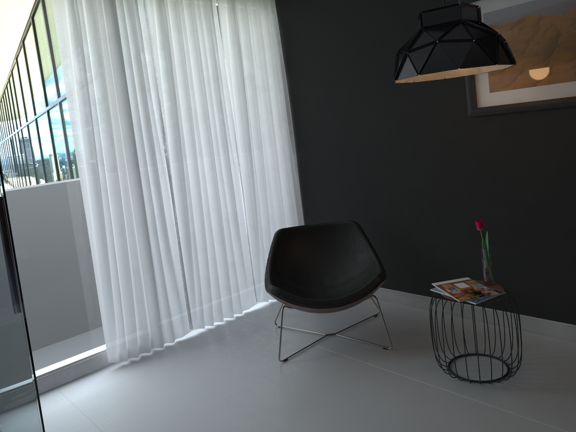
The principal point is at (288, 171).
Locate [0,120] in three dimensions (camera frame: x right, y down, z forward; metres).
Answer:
(-1.68, -0.30, 2.90)

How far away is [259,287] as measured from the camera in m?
4.00

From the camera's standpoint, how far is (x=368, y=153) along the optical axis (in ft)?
12.2

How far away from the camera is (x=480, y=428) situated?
2.16 m

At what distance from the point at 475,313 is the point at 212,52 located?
259 centimetres

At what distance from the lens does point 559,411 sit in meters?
2.22

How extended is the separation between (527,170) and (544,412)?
1294mm

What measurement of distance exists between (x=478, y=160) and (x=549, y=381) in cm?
128

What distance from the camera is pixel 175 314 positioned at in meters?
3.50

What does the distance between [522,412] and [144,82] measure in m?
2.84

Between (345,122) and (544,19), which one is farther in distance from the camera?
(345,122)

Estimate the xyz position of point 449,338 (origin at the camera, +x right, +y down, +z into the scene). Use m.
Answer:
(1.00, 1.03, 3.06)

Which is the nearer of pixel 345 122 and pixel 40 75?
pixel 40 75

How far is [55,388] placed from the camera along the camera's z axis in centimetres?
301

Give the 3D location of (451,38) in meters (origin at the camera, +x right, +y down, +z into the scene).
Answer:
(0.76, -0.61, 2.29)

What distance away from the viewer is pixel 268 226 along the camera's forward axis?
160 inches

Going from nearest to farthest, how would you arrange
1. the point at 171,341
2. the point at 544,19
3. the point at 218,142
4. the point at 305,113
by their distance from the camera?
the point at 544,19
the point at 171,341
the point at 218,142
the point at 305,113

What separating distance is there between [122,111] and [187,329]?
5.24 ft

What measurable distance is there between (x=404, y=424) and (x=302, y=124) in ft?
8.24

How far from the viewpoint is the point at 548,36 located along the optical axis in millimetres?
2693

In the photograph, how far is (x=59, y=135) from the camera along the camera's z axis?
3117 mm

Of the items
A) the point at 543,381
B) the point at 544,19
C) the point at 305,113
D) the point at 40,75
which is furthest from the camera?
the point at 305,113

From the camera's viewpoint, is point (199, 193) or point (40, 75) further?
point (199, 193)
